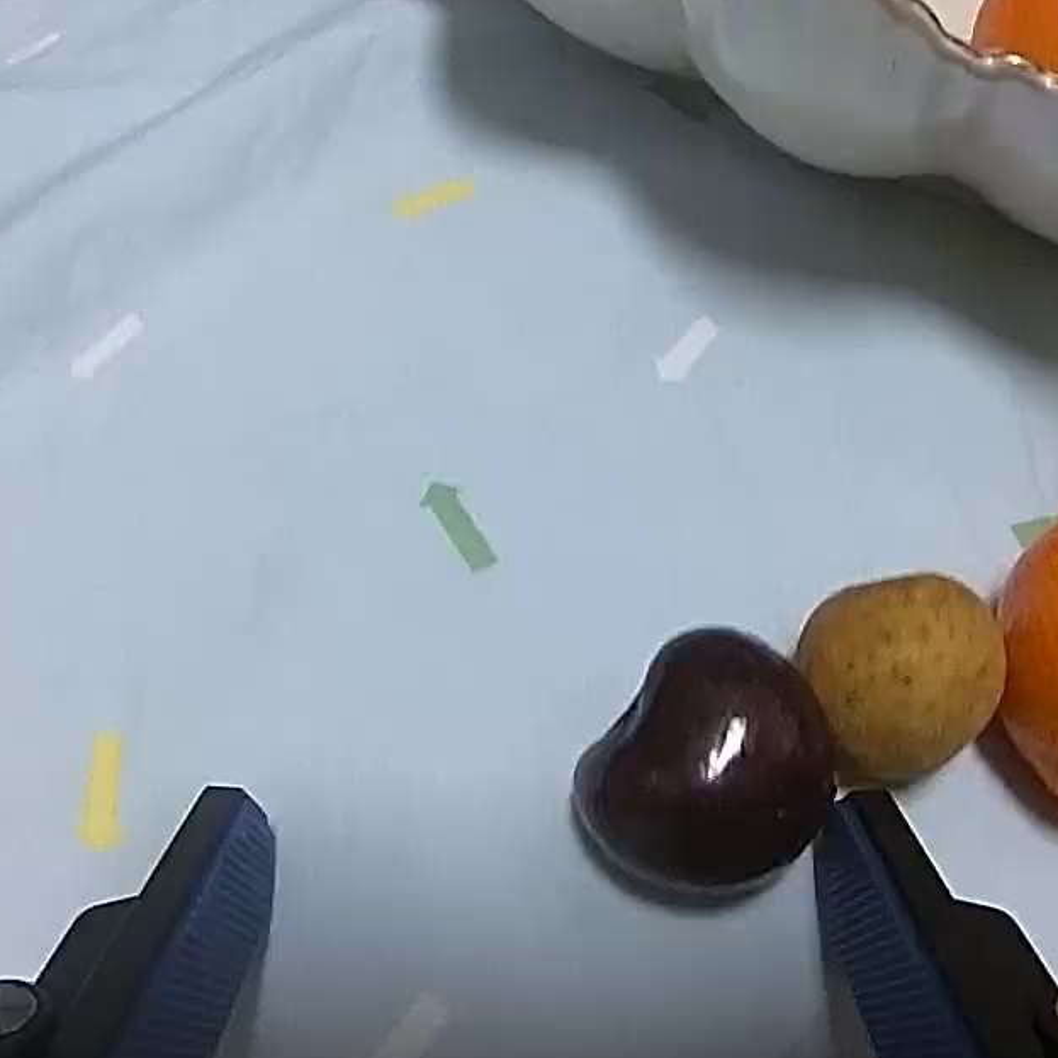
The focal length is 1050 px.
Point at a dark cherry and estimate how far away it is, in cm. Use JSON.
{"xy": [707, 788], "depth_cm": 10.5}
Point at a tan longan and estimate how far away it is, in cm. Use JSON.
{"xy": [900, 678], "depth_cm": 11.3}
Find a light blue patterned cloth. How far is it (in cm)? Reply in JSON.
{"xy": [148, 438], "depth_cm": 15.1}
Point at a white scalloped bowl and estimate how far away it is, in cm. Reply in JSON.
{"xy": [897, 97], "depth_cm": 13.0}
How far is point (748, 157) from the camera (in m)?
0.188
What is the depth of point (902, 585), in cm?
11.9
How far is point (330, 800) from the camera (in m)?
0.124
